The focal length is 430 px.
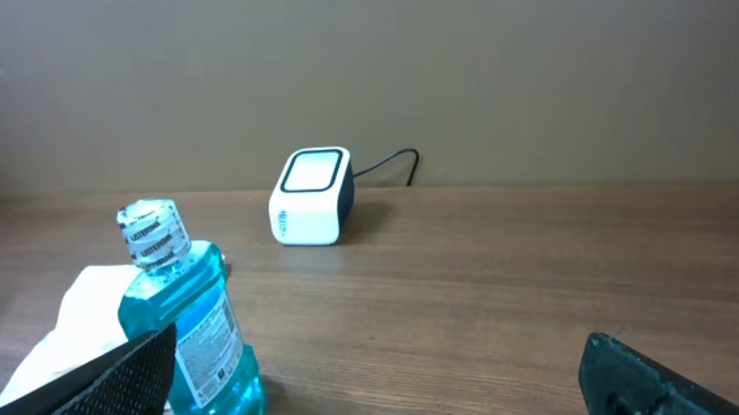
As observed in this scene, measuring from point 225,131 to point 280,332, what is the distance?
415 millimetres

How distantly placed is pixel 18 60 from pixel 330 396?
0.814 metres

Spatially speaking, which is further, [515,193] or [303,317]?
[515,193]

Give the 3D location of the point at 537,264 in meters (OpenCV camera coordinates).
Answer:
(0.172, 0.058, 0.433)

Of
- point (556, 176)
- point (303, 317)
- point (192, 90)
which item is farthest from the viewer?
point (192, 90)

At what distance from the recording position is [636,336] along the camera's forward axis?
0.331 metres

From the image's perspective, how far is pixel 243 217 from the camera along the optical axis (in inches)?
25.05

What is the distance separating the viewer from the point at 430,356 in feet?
1.127

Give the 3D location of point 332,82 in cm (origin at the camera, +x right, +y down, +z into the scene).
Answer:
(-5.4, -18.1, 61.0)

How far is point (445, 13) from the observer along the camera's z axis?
1.730 feet

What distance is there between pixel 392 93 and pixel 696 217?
1.311 ft

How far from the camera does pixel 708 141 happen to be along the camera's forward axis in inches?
20.40

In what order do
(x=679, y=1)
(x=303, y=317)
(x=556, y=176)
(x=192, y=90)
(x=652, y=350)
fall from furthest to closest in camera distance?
(x=192, y=90)
(x=556, y=176)
(x=679, y=1)
(x=303, y=317)
(x=652, y=350)

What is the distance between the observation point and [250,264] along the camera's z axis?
20.17 inches

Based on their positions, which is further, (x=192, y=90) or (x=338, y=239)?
(x=192, y=90)

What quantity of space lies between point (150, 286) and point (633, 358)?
0.206 m

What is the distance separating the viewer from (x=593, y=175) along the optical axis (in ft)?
1.888

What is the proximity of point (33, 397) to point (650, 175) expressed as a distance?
65.5 centimetres

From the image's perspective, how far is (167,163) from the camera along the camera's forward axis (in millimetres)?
759

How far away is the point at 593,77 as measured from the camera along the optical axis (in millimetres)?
518

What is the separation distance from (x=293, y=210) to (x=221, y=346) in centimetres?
27.4

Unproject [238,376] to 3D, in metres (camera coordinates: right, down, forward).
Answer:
(-0.084, 0.108, 0.273)
